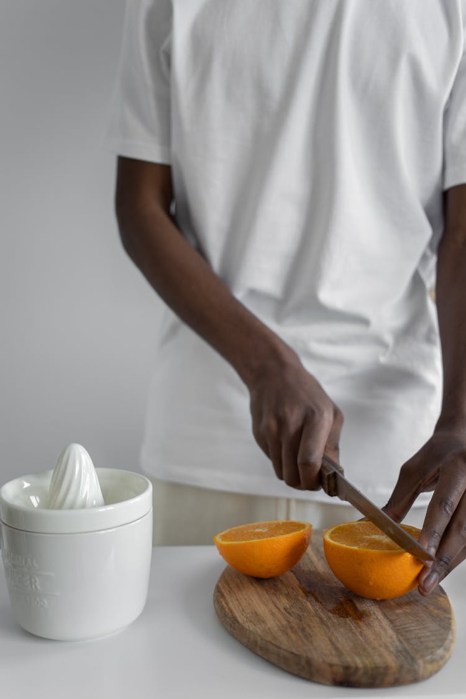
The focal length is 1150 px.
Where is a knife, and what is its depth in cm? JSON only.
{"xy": [368, 508], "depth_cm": 93.5}
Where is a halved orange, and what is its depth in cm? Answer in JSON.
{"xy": [370, 560], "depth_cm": 91.5}
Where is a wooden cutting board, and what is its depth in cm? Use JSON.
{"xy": [335, 626], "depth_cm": 89.7}
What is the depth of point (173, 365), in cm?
123.2
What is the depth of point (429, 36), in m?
1.164
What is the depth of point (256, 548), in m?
0.948
